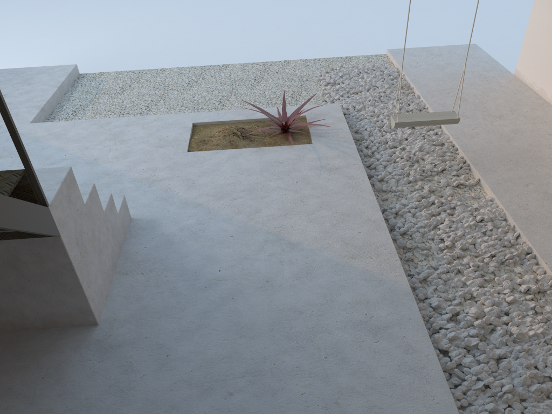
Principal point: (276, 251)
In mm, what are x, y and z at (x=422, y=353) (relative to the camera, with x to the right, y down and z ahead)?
(681, 471, 2213)

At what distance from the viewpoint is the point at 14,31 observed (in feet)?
32.1

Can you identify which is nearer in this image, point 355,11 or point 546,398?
point 546,398

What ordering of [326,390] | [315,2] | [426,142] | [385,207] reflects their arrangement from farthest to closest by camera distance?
[315,2] > [426,142] > [385,207] > [326,390]

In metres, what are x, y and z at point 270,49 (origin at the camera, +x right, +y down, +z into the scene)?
(-0.09, -3.47, 8.14)

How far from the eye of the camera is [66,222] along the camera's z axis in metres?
2.14

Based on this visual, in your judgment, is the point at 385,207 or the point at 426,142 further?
the point at 426,142

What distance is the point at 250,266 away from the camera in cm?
273

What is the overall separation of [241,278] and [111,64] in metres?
6.66

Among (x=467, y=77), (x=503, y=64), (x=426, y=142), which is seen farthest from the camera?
(x=503, y=64)

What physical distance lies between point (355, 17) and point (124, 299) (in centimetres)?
876

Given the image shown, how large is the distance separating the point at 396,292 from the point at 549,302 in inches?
32.6

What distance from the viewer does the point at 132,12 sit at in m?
10.6

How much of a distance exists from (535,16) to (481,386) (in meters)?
3.99

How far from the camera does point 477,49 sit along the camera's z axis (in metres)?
5.59

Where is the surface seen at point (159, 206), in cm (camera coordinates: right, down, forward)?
(-79, -31, 325)

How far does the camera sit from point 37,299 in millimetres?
2305

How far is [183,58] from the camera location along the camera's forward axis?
798cm

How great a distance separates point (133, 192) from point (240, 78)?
8.35 feet

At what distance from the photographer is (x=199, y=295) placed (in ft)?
8.44

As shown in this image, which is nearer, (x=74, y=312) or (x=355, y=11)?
(x=74, y=312)

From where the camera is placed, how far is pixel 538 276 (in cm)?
270

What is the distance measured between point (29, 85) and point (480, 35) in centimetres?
716
